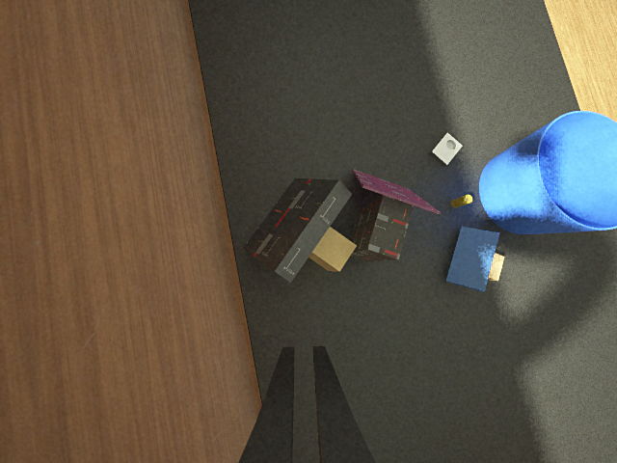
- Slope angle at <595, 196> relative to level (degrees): 86
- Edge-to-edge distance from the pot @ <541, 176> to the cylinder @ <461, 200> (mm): 52
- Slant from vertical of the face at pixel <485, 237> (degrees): 51
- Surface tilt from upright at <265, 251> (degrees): 30
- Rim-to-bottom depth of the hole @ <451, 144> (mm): 9
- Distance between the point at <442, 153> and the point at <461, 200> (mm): 115
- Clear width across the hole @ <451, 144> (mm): 23
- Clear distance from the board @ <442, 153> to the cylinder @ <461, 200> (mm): 78
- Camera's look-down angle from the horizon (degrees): 80
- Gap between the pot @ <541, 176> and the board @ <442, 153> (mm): 74
